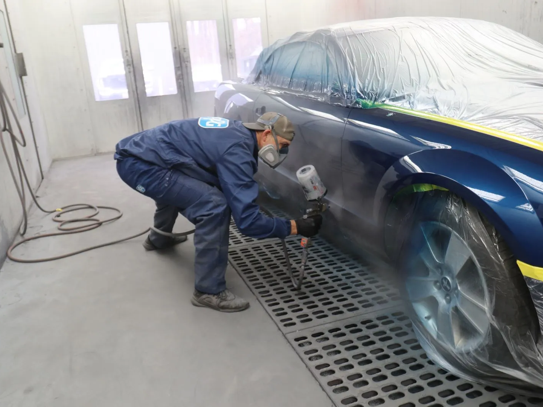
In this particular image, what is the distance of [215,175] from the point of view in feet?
8.32

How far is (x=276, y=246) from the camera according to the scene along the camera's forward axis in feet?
10.2

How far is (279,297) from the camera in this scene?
8.09 feet

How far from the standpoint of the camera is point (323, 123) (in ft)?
7.87

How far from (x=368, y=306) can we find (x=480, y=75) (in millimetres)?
1265

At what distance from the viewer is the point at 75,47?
19.7 feet

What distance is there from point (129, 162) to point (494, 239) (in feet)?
6.21

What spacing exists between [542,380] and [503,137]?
0.79 m

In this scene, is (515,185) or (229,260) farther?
(229,260)

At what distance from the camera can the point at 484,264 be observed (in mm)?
1496

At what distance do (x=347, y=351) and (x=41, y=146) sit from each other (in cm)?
480

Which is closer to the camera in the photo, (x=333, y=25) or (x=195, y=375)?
(x=195, y=375)

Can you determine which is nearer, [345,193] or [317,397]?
[317,397]

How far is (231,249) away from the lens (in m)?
3.11

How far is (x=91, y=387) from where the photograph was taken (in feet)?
6.06

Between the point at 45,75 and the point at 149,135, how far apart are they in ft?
14.1

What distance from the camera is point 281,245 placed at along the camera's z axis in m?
3.11

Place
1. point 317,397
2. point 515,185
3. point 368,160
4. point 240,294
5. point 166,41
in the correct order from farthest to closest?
point 166,41, point 240,294, point 368,160, point 317,397, point 515,185

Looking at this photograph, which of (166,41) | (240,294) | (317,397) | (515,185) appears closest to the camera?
(515,185)

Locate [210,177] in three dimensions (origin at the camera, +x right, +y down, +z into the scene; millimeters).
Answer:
(-339, -145, 2515)

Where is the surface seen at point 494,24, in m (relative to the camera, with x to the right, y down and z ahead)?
(1.39, -1.12, 2.79)

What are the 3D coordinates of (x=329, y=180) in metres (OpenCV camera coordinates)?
(0.31, -0.12, 2.37)

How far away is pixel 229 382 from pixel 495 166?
1.28 metres
